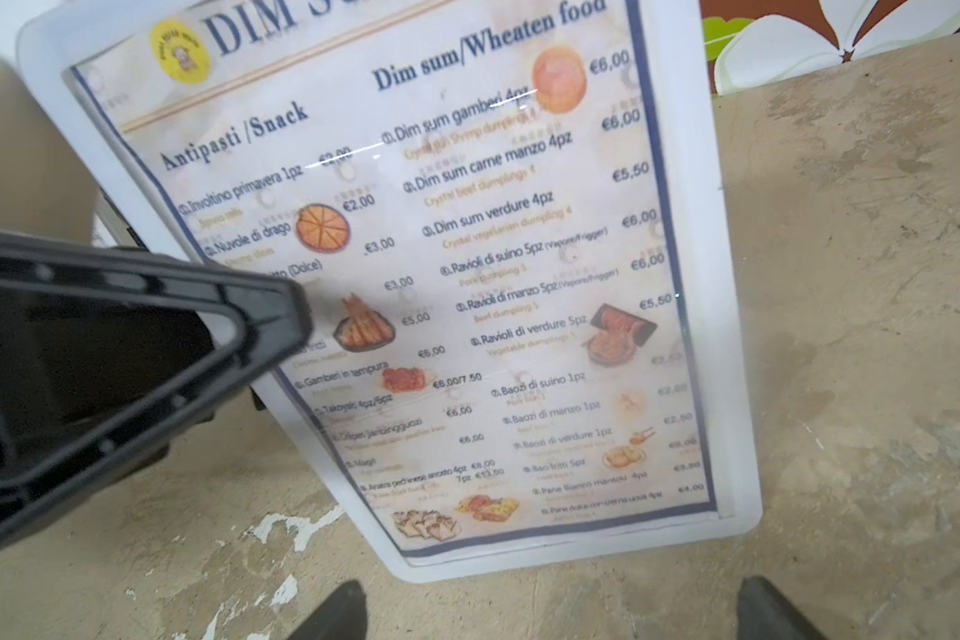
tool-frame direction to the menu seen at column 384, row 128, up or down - up
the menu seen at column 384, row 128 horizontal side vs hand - left
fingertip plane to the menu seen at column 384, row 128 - 7.0 centimetres
